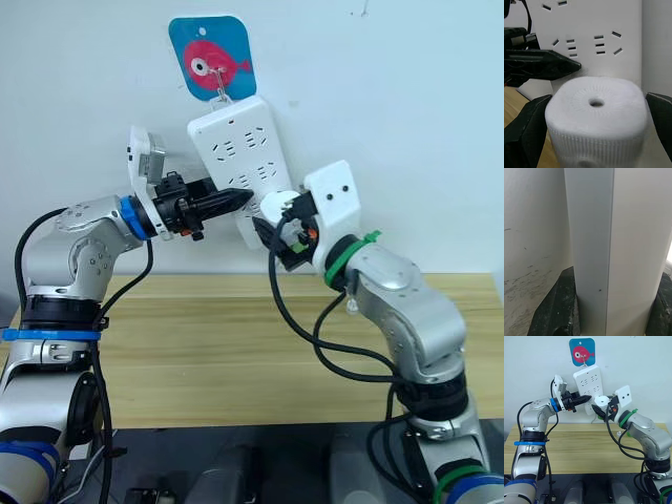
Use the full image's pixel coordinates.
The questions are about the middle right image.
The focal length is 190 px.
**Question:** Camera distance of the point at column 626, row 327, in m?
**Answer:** 0.071 meters

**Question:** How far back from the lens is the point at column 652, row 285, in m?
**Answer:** 0.061 meters

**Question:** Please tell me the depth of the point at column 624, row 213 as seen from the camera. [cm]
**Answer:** 5.0 centimeters

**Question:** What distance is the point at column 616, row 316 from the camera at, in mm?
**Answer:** 66 millimeters

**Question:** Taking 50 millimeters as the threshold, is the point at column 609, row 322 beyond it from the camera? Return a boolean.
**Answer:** true

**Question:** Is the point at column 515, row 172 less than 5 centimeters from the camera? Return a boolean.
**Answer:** false

